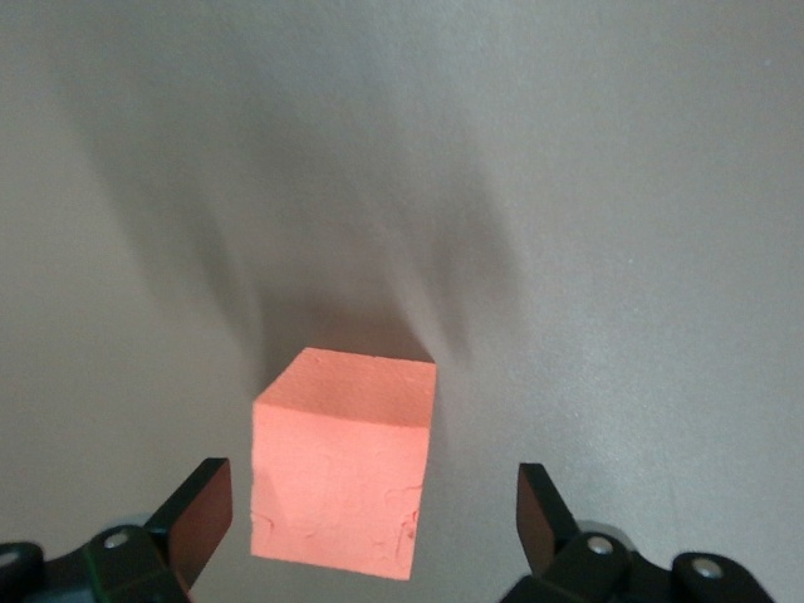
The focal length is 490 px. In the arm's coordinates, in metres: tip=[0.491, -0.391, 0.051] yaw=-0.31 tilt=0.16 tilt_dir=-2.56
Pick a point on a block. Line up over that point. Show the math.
Block: at (342, 464)
Going straight down, the gripper lands at: (375, 490)
Gap right in the picture ≈ -0.010 m
Gap up in the picture ≈ 0.012 m
Picture right, in the arm's axes = (cos(yaw), sin(yaw)) = (cos(-0.31), sin(-0.31)) = (0.952, -0.305)
Picture up, in the arm's axes = (-sin(yaw), cos(yaw)) = (0.305, 0.952)
Move = gap right × picture right + gap up × picture up = -0.010 × (0.952, -0.305) + 0.012 × (0.305, 0.952) = (-0.006, 0.014) m
Target = tip + move = (0.491, -0.391) + (-0.006, 0.014) = (0.485, -0.377) m
Distance to move = √((-0.006)² + 0.014²) = 0.015 m
Already lined up (within 0.02 m)? 0.015 < 0.02, so yes
